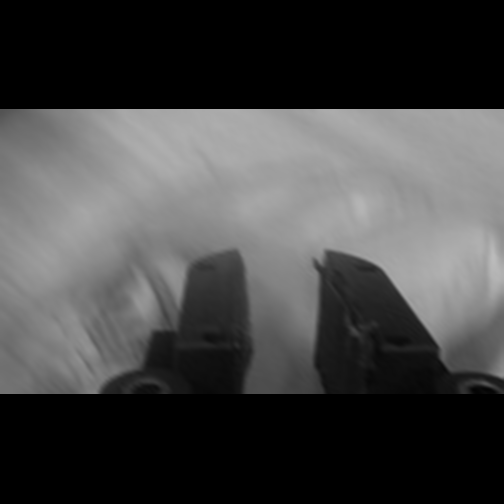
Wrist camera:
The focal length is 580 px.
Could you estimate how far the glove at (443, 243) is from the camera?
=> Its depth is about 114 mm.
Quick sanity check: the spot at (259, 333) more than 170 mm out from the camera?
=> no
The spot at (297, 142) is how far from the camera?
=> Looks like 265 mm.
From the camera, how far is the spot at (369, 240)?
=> It's about 121 mm away.
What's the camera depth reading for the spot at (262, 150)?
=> The spot at (262, 150) sits about 260 mm away.
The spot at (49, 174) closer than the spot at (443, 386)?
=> no
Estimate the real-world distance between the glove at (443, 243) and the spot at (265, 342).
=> 41 mm or so.
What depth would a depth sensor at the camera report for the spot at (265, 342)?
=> 102 mm, roughly.
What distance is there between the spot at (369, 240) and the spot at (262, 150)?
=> Roughly 147 mm in a straight line.
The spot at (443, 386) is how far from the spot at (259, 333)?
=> That's roughly 38 mm.
